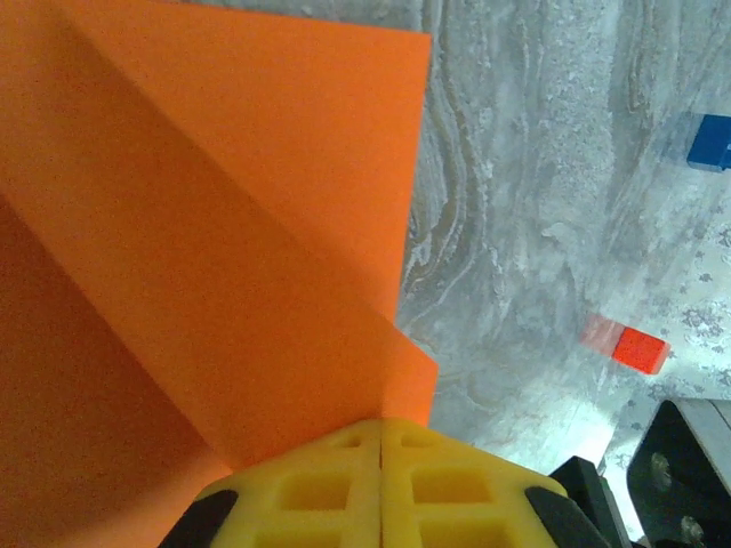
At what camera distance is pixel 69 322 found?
0.062 m

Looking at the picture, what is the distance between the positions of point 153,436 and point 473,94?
101 mm

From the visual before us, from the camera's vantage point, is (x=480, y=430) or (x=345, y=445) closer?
(x=345, y=445)

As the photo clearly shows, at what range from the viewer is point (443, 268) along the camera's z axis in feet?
0.423

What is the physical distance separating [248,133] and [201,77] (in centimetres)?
1.1

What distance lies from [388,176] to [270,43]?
0.038 m

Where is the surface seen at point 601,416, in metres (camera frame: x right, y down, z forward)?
(0.232, 0.142, 0.447)

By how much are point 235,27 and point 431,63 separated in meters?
0.046

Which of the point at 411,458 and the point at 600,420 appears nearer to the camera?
the point at 411,458

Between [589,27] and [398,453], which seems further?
[589,27]

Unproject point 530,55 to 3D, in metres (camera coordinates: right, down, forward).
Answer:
(0.044, -0.060, 0.122)

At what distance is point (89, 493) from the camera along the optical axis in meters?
0.073

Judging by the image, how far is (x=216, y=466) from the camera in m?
0.089

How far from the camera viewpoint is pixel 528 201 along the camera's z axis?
15.3 cm

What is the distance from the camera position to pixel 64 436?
0.067 meters

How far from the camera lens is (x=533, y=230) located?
0.164 meters

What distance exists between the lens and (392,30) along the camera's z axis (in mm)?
84

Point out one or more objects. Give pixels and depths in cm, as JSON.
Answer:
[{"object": "tiny red cube", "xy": [637, 349], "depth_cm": 35.8}]
